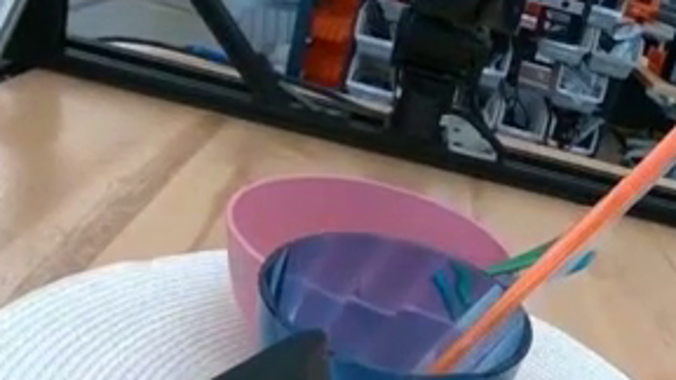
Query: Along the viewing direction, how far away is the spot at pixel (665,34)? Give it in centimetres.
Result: 232.4 centimetres.
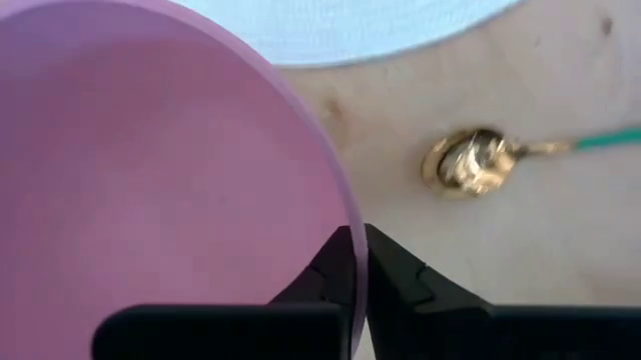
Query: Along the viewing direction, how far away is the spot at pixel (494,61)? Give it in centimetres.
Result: 15.9 centimetres.
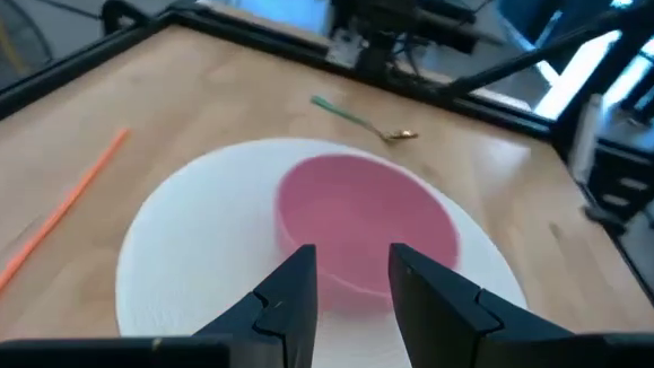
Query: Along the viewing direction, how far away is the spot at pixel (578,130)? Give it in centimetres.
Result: 62.2 centimetres.
